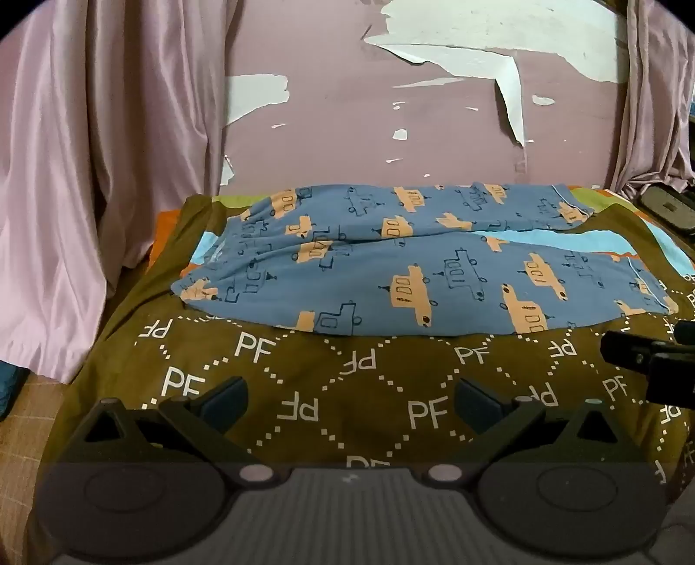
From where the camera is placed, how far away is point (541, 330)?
29.5cm

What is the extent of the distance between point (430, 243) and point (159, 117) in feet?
1.579

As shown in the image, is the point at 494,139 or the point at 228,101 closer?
the point at 228,101

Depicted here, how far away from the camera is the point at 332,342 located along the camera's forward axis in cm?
30.3

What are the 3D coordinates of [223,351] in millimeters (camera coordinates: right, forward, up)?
(-110, 263, -45)

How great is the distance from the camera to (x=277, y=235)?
43.8cm

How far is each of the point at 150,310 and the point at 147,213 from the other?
0.333m

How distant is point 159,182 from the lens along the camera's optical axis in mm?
505

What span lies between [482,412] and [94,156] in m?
0.520

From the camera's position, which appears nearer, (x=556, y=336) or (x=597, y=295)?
(x=556, y=336)

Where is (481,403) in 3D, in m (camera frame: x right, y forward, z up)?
(0.050, 0.113, -0.040)

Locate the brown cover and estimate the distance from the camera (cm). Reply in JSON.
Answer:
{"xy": [329, 391], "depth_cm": 25.5}

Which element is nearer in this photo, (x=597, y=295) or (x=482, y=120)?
(x=597, y=295)

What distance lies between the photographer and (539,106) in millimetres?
513

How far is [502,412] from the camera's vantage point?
97 mm

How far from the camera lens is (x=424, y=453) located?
0.211m

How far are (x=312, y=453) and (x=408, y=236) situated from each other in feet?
1.018

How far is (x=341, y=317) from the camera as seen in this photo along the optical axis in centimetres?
31.7
